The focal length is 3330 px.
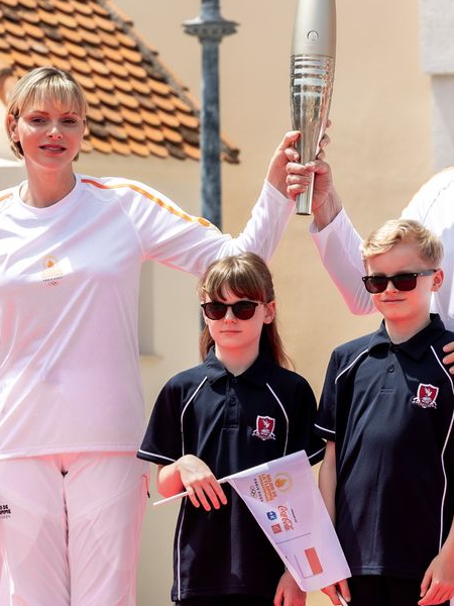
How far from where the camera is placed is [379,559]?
7308mm

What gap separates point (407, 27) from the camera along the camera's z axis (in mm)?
17867

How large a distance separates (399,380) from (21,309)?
38.7 inches

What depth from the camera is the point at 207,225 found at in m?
8.22

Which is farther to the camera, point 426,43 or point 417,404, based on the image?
point 426,43

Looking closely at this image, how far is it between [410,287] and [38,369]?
3.16 feet

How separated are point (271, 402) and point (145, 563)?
33.4 ft

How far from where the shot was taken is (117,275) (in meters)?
7.94

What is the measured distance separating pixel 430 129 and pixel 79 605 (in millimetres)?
10234

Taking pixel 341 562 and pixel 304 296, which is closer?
pixel 341 562

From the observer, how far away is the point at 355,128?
18.1 metres

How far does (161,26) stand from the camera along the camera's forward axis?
1920cm

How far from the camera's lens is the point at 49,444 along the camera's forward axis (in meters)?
7.79

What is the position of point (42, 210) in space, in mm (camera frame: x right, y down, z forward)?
(-441, -221, 7991)

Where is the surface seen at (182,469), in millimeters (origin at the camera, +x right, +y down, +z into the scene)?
(-101, 371, 7455)

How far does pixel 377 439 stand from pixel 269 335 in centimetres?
52

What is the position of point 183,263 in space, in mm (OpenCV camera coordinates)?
(-108, -98, 8171)

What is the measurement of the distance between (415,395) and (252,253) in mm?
604

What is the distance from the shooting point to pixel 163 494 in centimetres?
762

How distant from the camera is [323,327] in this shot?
18595mm
